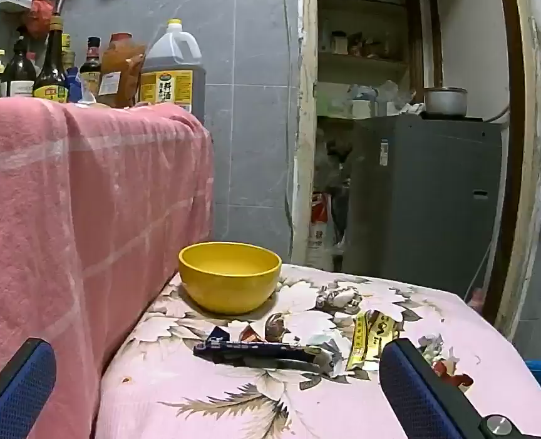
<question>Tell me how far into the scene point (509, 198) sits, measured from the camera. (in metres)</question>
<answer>roughly 1.054 metres</answer>
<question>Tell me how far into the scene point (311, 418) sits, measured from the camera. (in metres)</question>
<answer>roughly 0.286 metres</answer>
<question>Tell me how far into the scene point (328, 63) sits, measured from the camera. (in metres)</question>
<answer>roughly 2.117 metres</answer>
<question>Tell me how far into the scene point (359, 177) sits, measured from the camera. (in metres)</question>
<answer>roughly 1.652 metres</answer>
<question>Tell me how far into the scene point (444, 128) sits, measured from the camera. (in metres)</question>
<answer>roughly 1.272 metres</answer>
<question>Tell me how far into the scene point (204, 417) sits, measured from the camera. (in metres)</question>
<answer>roughly 0.275 metres</answer>
